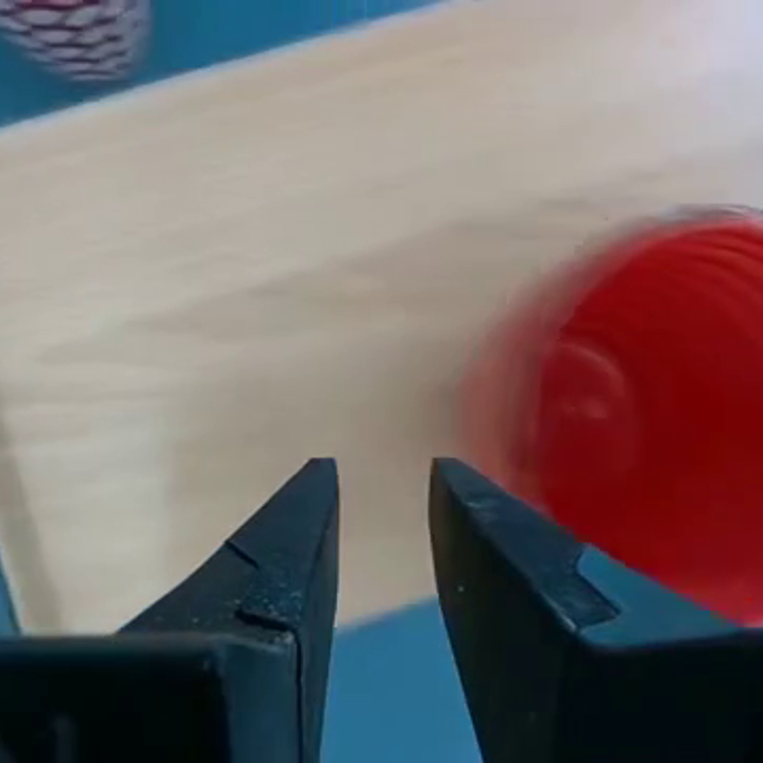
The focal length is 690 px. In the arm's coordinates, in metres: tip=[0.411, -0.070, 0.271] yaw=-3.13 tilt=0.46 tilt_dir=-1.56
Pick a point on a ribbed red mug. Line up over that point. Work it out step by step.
Ribbed red mug: pixel (719, 414)
Going straight down, the gripper lands at: (365, 476)
Error right in the picture ~ 0.108 m
Error up in the picture ~ 0.020 m
Picture right, in the arm's axes = (cos(yaw), sin(yaw)) = (cos(-3.13), sin(-3.13)) = (-1.000, -0.012)
Picture up, in the arm's axes = (-sin(yaw), cos(yaw)) = (0.012, -1.000)
Move = error right * picture right + error up * picture up = 0.108 * (-1.000, -0.012) + 0.020 * (0.012, -1.000) = (-0.108, -0.021) m
Goal = tip + move = (0.411, -0.070) + (-0.108, -0.021) = (0.303, -0.091) m
Length of the move = sqrt((-0.108)**2 + (-0.021)**2) = 0.110 m
Lined up to begin with (within 0.02 m)? 0.110 >= 0.02, so no
